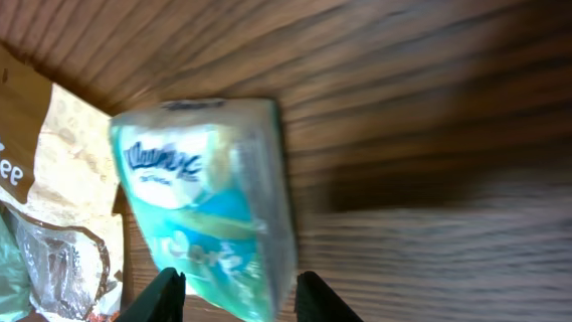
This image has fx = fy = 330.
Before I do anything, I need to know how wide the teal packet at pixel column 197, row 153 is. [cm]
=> 5.0 centimeters
